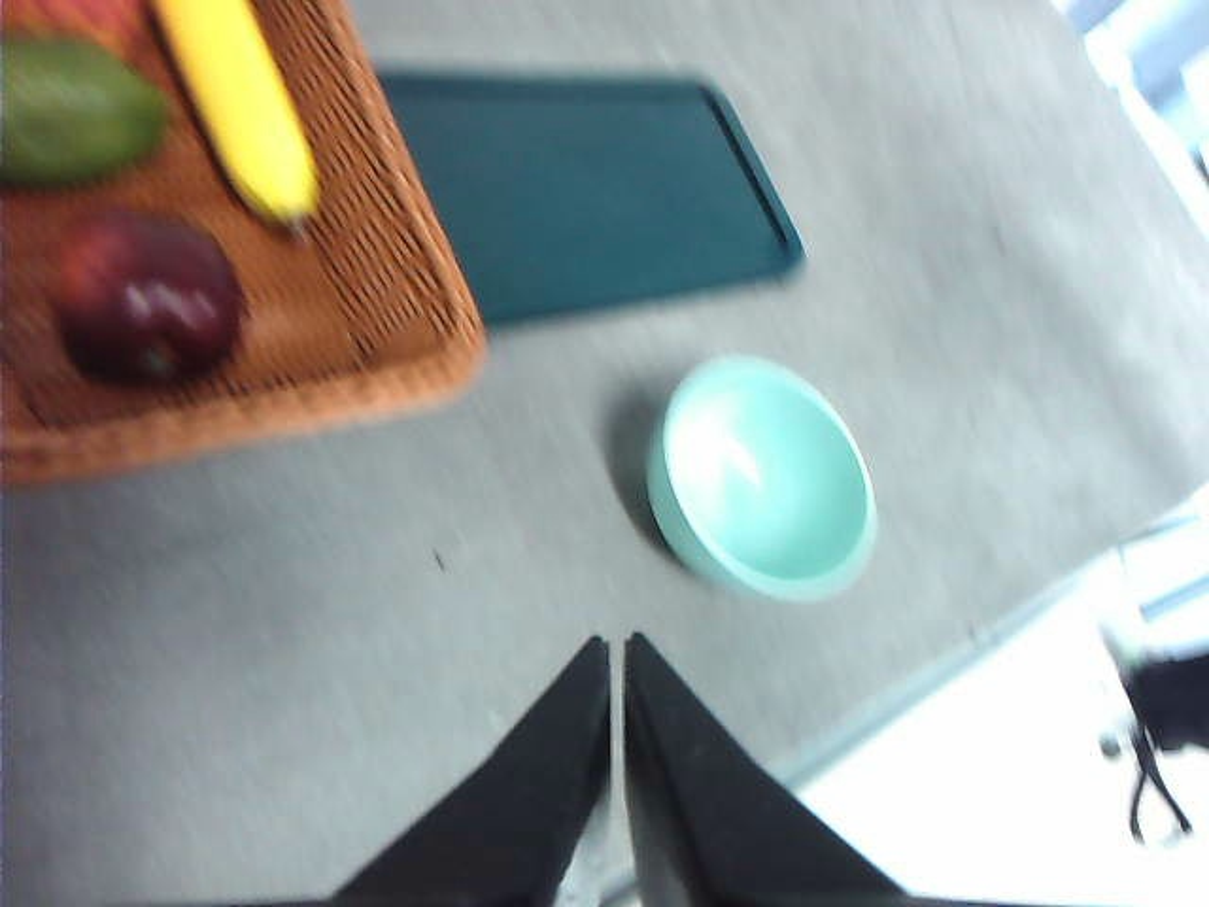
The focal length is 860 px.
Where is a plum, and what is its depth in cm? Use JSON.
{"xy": [146, 299], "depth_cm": 30.1}
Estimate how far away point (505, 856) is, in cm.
7.2
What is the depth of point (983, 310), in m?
0.649
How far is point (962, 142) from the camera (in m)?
0.735
